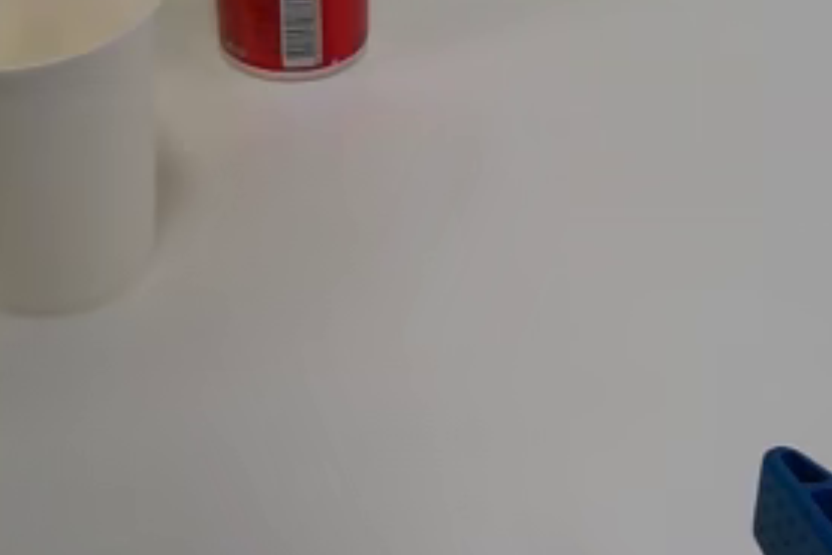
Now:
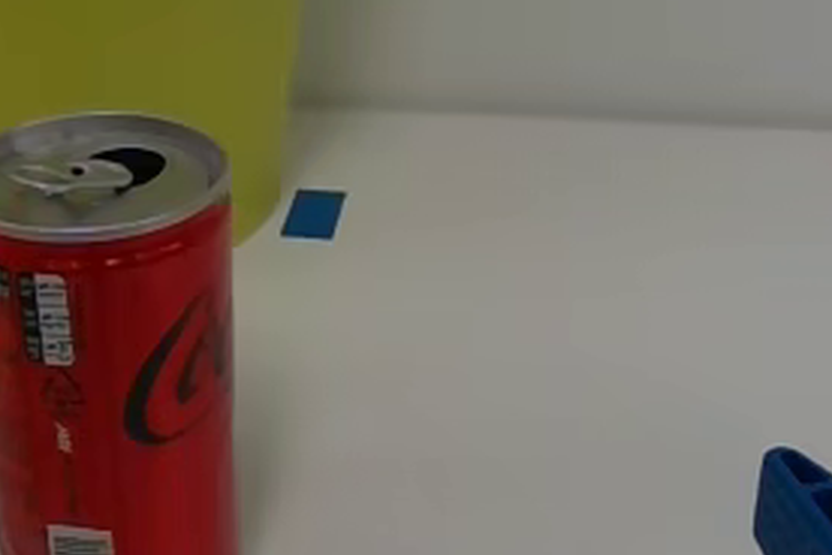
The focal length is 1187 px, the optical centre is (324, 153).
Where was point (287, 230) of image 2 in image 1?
out of view
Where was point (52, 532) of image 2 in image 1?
out of view
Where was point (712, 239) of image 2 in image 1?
out of view
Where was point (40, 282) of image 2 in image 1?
out of view
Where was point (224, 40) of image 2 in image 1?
out of view
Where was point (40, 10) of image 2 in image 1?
out of view
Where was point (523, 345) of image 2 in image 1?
out of view
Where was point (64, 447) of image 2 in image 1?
out of view
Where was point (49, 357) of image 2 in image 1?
out of view
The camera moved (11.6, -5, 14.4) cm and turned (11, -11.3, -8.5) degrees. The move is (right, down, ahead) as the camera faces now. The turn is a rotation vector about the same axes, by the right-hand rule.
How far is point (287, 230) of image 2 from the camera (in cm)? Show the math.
Same point in image 1: out of view, so can't triangulate
Depth ~ 41.9 cm
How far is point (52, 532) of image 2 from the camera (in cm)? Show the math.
Same point in image 1: out of view, so can't triangulate
Depth ~ 22.8 cm
